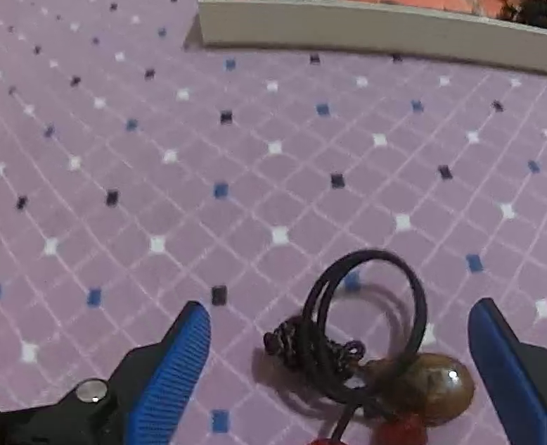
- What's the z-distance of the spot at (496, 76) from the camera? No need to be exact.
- 25 cm or so.
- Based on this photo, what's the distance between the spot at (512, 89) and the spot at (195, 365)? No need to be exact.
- Looks like 25 cm.
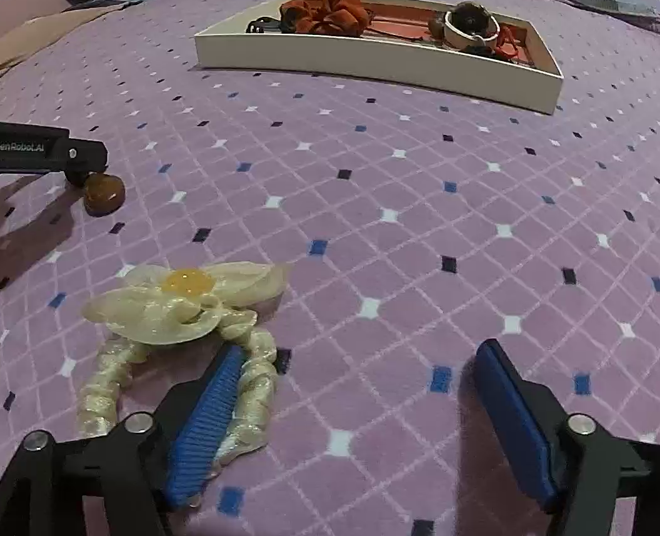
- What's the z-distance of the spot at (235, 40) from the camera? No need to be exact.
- 30 cm or so.
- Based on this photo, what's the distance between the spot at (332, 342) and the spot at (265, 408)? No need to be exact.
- Looks like 3 cm.
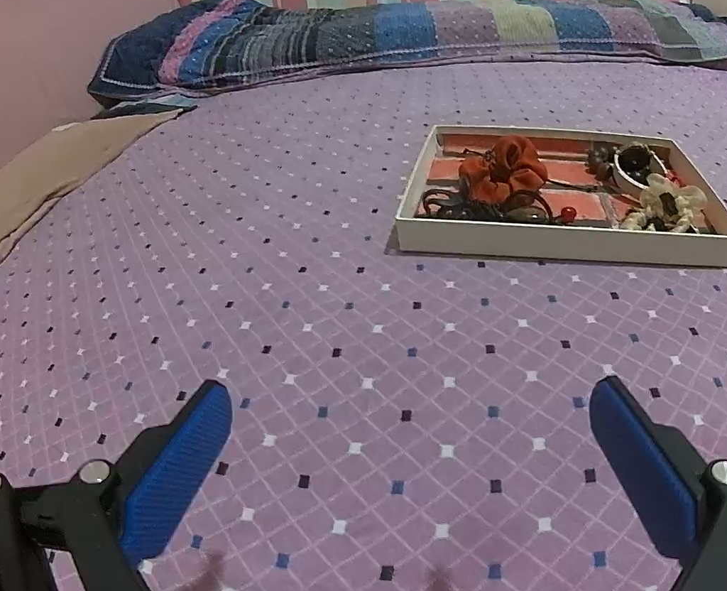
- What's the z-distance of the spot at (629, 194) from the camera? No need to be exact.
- 41 cm or so.
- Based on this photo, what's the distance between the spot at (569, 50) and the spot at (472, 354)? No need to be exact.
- Looks like 104 cm.
